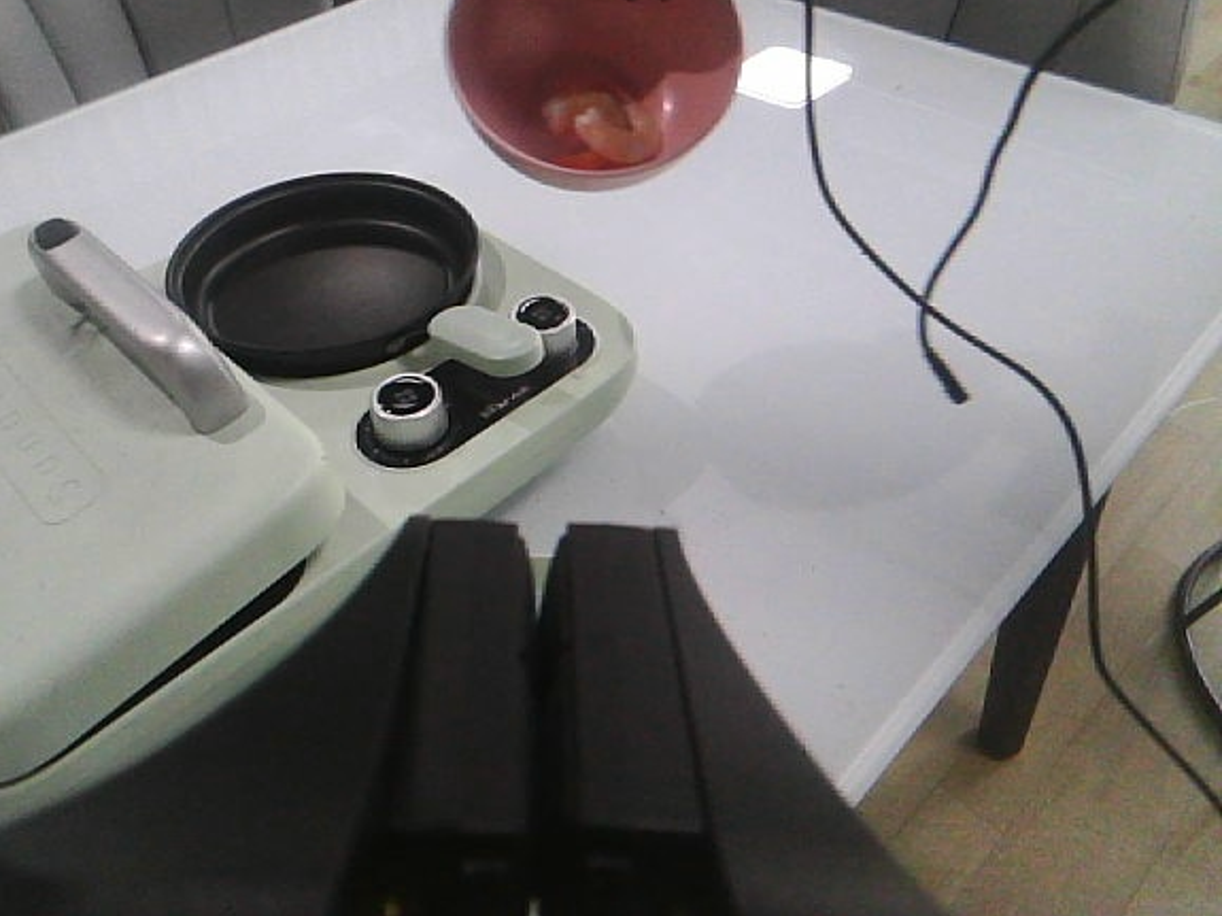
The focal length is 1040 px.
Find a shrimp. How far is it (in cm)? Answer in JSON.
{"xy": [619, 132], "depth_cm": 45.9}
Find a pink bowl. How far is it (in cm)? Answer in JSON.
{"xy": [538, 30], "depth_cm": 47.4}
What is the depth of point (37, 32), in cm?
120.0
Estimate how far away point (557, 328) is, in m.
0.50
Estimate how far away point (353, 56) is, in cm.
93.4
